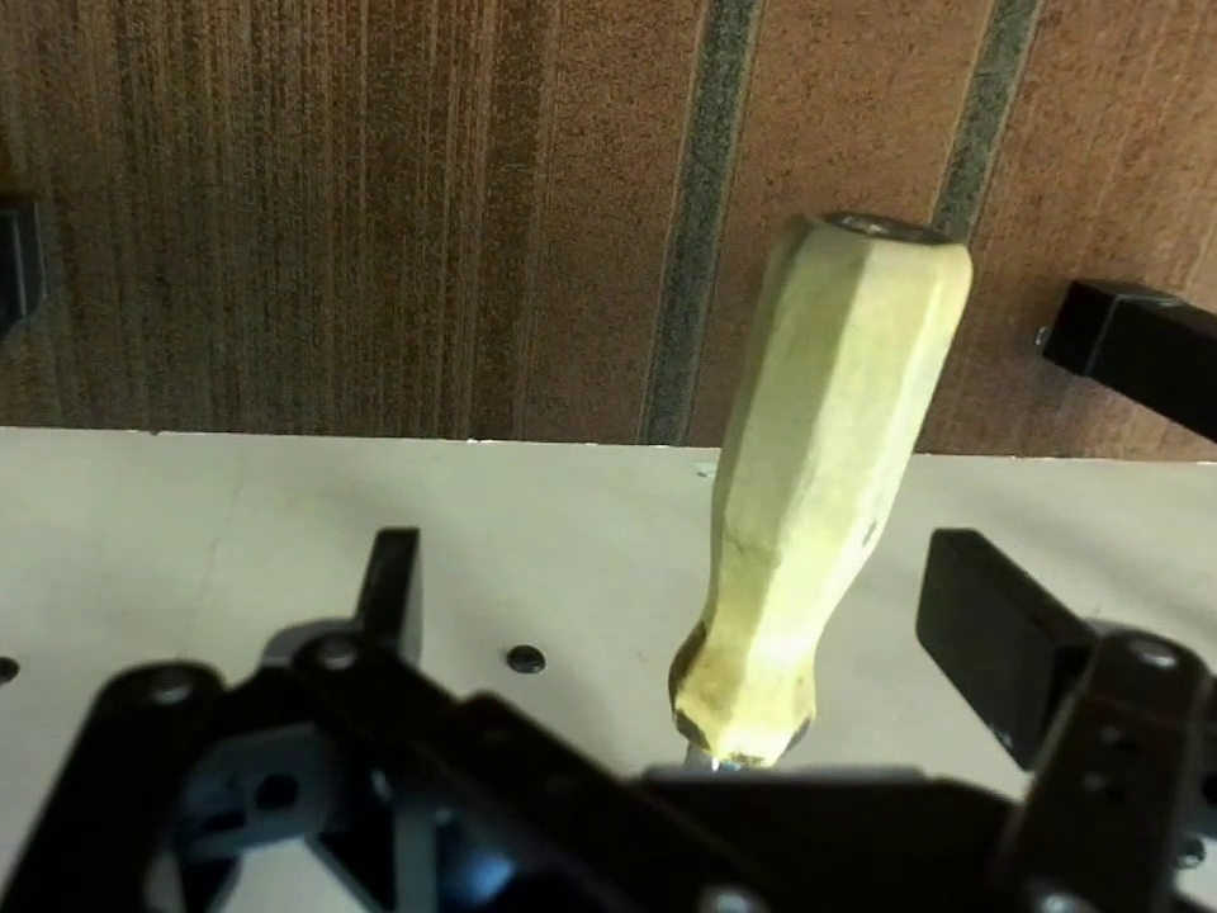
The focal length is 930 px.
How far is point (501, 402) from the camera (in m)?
1.11
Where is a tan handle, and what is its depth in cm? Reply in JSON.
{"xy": [867, 280], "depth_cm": 16.3}
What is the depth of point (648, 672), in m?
0.32
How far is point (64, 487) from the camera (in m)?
0.38
